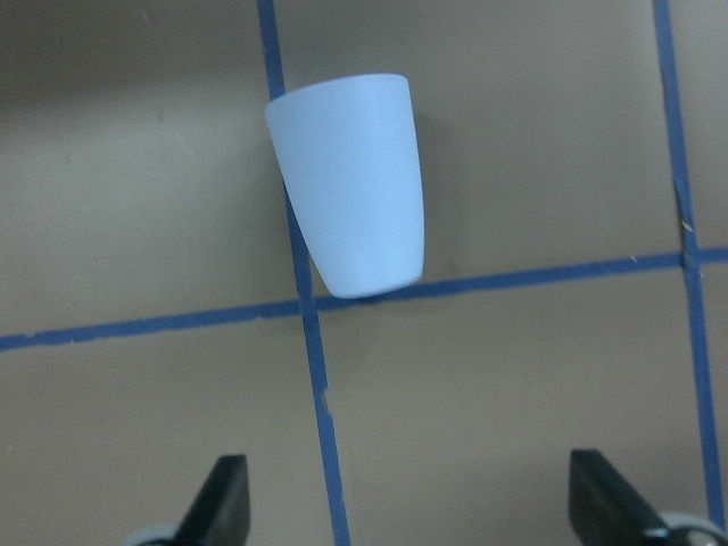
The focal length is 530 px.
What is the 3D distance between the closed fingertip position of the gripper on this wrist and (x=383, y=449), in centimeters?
18.0

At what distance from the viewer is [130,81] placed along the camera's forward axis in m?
0.325

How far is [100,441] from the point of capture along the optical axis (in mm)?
331

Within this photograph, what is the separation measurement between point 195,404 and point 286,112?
0.189 m

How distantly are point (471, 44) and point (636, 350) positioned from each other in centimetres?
21.7

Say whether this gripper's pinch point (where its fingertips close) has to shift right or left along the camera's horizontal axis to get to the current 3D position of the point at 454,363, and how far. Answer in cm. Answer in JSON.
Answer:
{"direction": "right", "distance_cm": 4.3}

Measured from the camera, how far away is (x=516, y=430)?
1.092ft

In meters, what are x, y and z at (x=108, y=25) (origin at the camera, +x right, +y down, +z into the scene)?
(-0.158, -0.153, 0.324)

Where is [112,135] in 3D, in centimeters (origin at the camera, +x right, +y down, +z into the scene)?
(-15.6, -8.6, 32.6)

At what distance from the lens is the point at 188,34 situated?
324 millimetres

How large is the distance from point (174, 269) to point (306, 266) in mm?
82

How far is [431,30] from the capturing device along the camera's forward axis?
32.5 cm

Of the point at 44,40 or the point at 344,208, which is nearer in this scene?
the point at 344,208

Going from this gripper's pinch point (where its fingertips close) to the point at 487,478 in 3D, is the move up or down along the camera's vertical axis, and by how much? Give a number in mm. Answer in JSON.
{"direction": "down", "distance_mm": 71}

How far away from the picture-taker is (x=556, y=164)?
12.92 inches

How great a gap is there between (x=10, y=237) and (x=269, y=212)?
16.1cm

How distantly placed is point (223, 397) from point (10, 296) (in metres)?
0.147

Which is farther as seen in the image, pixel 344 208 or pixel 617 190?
pixel 617 190

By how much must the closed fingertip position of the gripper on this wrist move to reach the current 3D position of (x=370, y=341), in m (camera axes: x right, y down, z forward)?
(-0.009, -0.016, 0.170)

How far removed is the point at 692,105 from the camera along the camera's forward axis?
327 millimetres

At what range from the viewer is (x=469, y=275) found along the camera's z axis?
330mm

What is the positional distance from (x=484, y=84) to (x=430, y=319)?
0.149 metres

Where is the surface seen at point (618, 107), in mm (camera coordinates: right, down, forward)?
(157, -104, 327)

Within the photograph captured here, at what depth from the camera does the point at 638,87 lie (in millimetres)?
327
